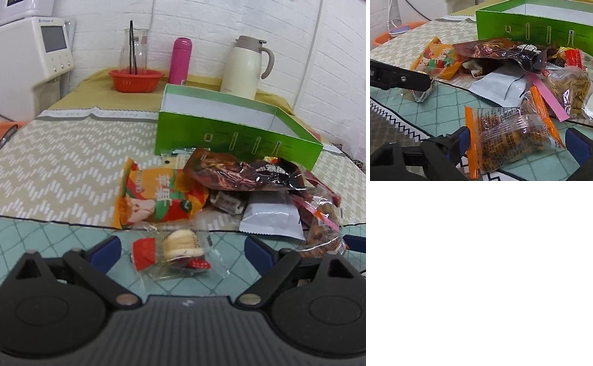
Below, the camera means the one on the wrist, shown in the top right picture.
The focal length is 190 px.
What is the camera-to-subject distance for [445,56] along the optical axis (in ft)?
0.96

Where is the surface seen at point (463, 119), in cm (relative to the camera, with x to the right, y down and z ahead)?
(-2.0, 3.2, 20.9)

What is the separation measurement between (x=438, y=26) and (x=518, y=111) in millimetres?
470

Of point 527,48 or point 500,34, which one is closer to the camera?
point 527,48

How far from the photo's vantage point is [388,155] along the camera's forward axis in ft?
0.26

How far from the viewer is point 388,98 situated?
0.26 m

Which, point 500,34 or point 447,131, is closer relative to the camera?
point 447,131

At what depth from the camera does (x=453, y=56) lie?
0.29m

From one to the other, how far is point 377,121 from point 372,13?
0.96 m

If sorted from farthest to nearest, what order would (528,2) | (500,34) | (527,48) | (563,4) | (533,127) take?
(528,2) → (563,4) → (500,34) → (527,48) → (533,127)

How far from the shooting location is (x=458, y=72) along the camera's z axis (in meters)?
0.29

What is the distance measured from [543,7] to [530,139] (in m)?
0.42

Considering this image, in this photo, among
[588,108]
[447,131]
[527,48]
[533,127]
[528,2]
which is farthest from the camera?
[528,2]

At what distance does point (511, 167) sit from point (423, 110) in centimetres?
13.1

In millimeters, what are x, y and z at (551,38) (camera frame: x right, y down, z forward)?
(106, -79, 275)

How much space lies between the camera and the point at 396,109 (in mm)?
235

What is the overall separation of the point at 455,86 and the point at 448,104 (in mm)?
35

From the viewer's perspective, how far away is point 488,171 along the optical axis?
0.14m

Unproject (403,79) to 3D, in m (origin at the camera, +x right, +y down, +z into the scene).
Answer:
(-0.074, -0.009, 0.172)

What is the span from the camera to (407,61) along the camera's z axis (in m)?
0.35

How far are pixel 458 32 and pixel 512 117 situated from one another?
0.36m

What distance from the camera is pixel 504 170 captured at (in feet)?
0.48

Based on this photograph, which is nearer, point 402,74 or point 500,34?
point 402,74
